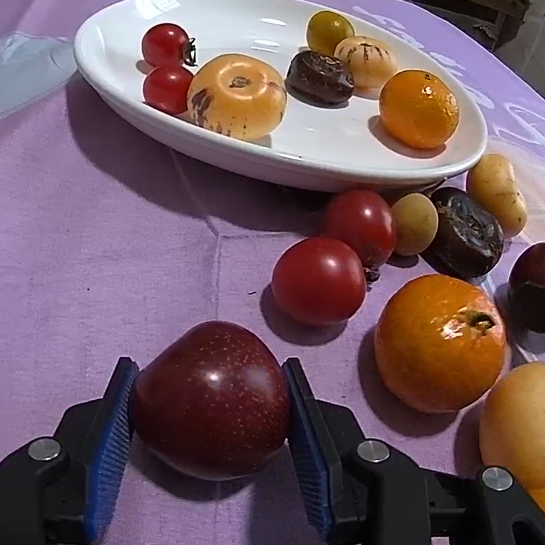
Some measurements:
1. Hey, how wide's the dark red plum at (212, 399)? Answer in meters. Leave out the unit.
0.039
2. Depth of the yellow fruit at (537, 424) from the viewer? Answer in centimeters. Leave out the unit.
9.5
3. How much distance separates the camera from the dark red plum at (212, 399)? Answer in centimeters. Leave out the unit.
9.4
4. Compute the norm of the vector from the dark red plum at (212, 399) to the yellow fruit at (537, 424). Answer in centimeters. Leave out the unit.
10.0
